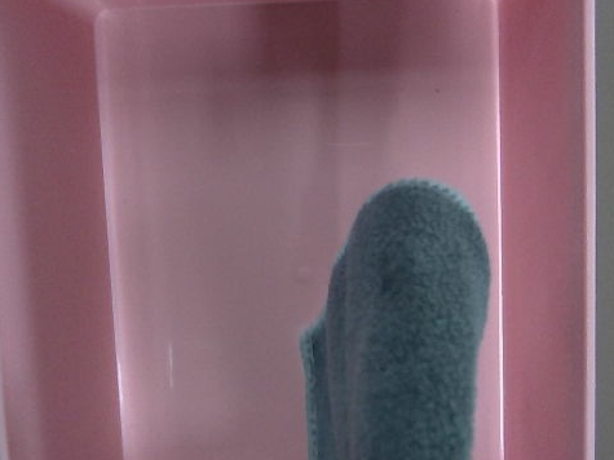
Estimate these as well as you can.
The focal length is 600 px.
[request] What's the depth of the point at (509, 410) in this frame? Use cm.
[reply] Roughly 33.9 cm.
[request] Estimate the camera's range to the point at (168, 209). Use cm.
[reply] It's roughly 33.9 cm from the lens.
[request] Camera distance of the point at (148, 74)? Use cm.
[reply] I'd estimate 33.0 cm.
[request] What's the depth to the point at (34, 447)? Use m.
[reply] Estimated at 0.276 m.
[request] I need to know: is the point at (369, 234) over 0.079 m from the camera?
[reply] yes
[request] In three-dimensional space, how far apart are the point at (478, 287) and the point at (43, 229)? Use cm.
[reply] roughly 20.2 cm
